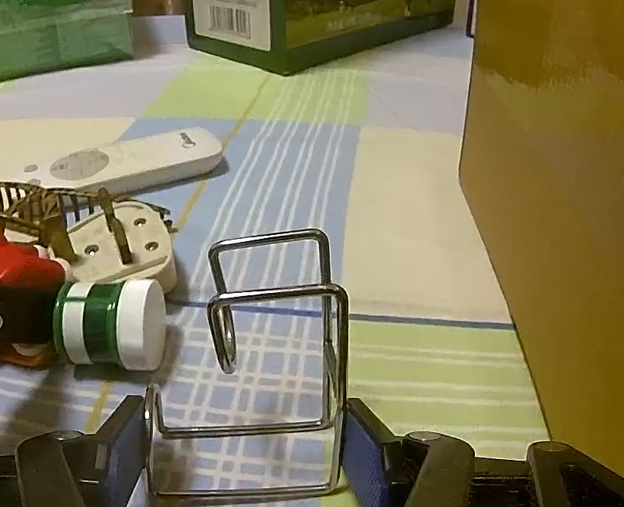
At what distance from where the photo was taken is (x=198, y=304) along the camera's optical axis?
22.1cm

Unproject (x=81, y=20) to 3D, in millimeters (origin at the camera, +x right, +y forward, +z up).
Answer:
(-186, 425, 196)

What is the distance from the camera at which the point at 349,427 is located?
12.5 centimetres

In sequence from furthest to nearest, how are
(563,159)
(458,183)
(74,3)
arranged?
(74,3) > (458,183) > (563,159)

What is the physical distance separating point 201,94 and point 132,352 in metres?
0.267

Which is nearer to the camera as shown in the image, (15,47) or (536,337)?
(536,337)

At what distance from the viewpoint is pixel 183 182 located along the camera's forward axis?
296mm

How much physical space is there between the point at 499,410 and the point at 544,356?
2.4 centimetres

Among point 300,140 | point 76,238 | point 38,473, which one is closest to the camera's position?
point 38,473

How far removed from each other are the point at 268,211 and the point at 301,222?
0.019m

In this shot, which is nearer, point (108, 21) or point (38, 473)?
point (38, 473)

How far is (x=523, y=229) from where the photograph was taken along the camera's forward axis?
204mm

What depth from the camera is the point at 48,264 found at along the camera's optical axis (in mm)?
188

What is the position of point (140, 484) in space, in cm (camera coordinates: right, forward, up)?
(-4.9, 15.5, -6.8)

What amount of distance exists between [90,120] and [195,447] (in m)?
0.271

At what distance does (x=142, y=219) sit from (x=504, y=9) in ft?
0.559

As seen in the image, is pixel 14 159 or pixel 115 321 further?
pixel 14 159

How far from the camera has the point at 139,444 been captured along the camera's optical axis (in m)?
0.118

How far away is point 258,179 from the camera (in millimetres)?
300

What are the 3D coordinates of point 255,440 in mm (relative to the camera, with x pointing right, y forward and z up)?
(-17, 171, -58)

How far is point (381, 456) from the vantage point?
10.1cm

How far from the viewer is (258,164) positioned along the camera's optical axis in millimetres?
313

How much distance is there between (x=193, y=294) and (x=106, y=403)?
2.40 inches
